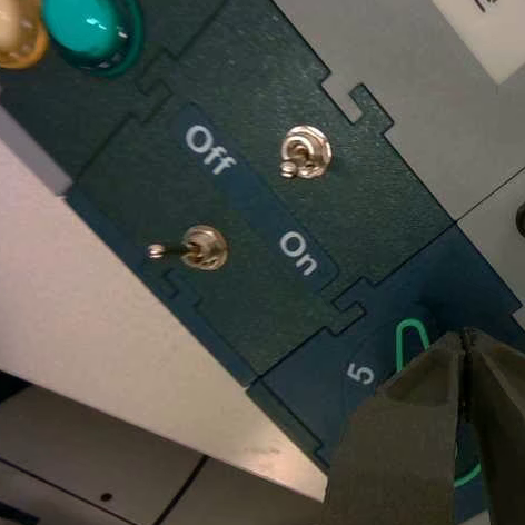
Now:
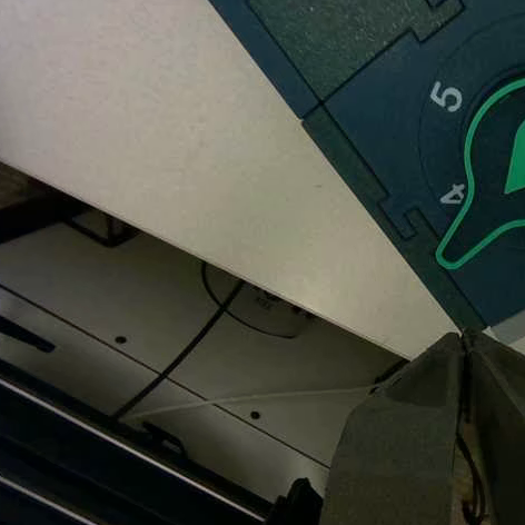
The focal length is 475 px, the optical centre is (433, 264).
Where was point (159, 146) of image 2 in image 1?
[137, 350]
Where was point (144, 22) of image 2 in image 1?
hidden
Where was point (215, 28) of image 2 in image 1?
hidden
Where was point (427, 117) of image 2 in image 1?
[346, 387]
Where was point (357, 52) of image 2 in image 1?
[285, 342]
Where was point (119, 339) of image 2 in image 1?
[104, 497]
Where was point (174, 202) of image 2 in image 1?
[151, 396]
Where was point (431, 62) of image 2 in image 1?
[345, 349]
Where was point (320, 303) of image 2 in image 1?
[289, 478]
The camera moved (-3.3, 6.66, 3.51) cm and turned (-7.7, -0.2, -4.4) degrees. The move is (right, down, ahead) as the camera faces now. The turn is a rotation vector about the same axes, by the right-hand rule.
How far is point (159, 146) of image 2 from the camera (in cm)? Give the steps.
Same point in image 1: (137, 350)
Lens distortion: small
Without the rotation = (137, 350) rotated by (7.7, 0.2, 4.4) degrees = (140, 263)
Shift in y = 263 - 146 = 117 px
Pixels from centre = 263 - 264 = -1 px
Depth = (focal length * move down - pixels from centre * move ahead) / shift = (475 * 6.66 - (-1) * 3.51) / 117 = (3163.5 - (-3.51)) / 117 = 3167.01 / 117 = 27.1 cm
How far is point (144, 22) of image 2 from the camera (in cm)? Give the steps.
Same point in image 1: hidden, so can't triangulate
Depth ≈ 23.7 cm
